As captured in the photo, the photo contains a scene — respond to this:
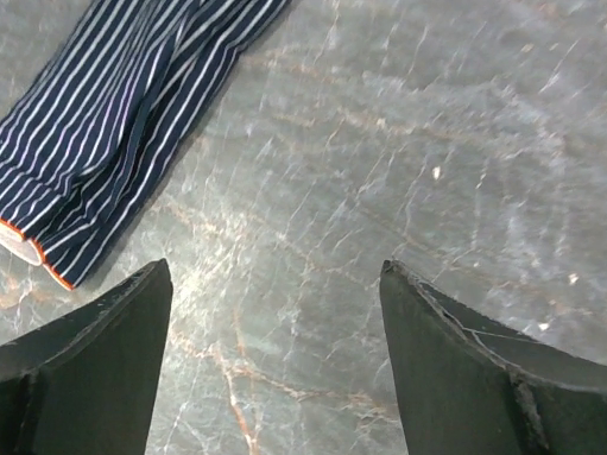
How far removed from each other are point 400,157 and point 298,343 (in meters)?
0.098

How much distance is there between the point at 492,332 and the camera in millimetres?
95

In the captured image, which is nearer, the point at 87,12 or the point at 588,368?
the point at 588,368

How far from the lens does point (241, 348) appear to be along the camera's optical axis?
0.768 feet

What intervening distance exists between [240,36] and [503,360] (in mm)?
217

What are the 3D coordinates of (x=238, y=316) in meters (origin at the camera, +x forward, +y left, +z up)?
(0.237, 0.030, -0.041)

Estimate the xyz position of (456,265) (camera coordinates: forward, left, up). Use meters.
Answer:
(0.230, -0.067, -0.017)

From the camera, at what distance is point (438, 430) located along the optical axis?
0.098 m

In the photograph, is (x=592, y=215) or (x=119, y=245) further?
(x=119, y=245)

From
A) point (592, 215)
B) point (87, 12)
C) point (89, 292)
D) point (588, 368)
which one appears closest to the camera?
point (588, 368)

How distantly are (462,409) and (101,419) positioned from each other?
0.063 metres

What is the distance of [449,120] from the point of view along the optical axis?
0.795 ft

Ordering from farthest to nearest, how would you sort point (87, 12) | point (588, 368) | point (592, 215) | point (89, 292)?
point (87, 12) > point (89, 292) > point (592, 215) > point (588, 368)

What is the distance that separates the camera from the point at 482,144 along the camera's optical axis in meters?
0.238

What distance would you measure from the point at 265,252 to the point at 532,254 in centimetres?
11.8

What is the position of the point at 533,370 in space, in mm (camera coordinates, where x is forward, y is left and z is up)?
(75, -33, -20)

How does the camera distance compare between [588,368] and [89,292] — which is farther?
[89,292]

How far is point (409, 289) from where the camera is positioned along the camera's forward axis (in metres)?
0.119

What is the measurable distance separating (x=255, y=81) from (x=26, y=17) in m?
0.145

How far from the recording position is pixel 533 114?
0.781 feet

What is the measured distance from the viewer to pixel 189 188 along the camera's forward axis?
251 mm

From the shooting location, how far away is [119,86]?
0.776ft

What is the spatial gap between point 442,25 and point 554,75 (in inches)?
2.24
